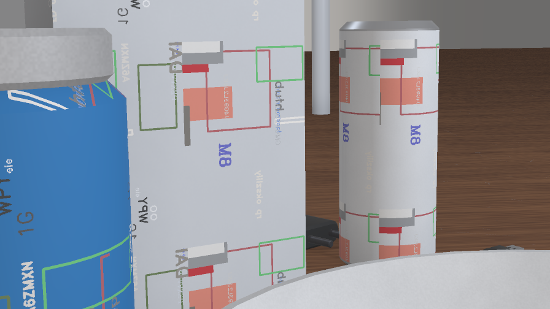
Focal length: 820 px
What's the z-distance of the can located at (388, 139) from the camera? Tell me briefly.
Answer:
Around 42.3 cm.
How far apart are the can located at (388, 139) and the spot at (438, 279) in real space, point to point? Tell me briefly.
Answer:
Somewhere around 12.7 cm.
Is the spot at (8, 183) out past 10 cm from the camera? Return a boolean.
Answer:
True
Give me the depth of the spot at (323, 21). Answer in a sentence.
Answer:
Its depth is about 123.9 cm.
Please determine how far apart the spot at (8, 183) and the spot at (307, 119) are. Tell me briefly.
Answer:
About 100.8 cm apart.
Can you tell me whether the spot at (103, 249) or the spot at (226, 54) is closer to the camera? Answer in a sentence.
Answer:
The spot at (103, 249) is closer.
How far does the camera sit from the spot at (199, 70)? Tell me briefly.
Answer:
Maybe 29.7 cm.
